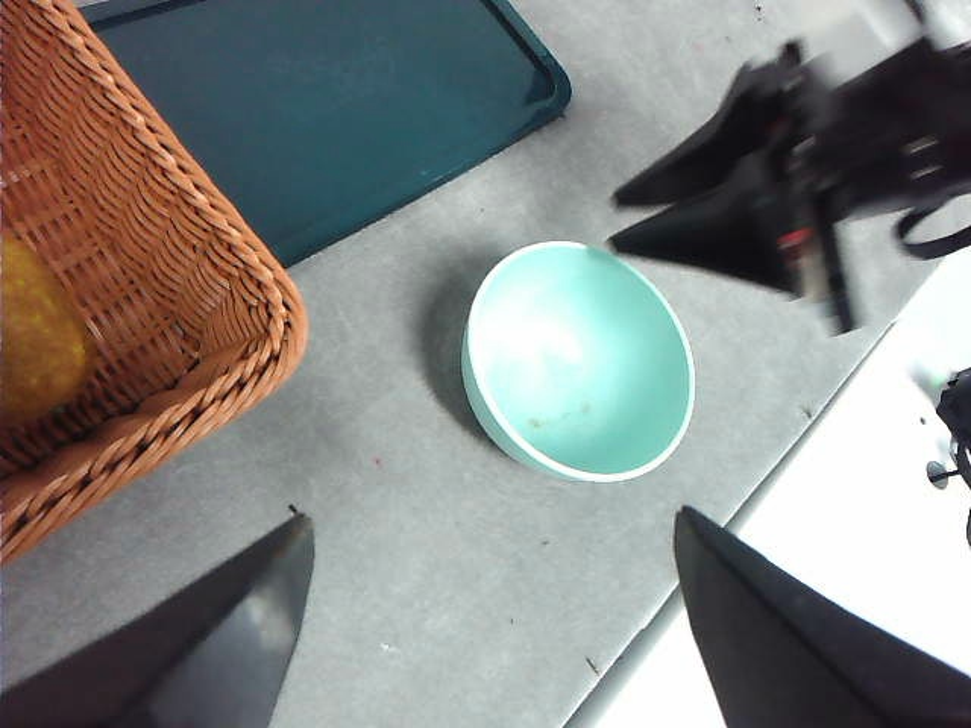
The dull orange-brown fruit at <29, 340> — how far ahead of the fingertips along the approach axis? Measure in inches.
Answer: 4.8 inches
alignment move for the wicker basket at <150, 260>? Measure in inches.
Answer: 5.8 inches to the left, 0.4 inches up
How far past the fingertips, in the pointing direction, is the wicker basket at <150, 260>? Measure in inches.
Answer: 7.4 inches
can u tell if the dull orange-brown fruit at <29, 340> is left or right of gripper
Answer: left
Is it the teal bowl at <583, 366> or the flat dark teal plate at <334, 106> that's closer to the gripper fingers?
Answer: the teal bowl
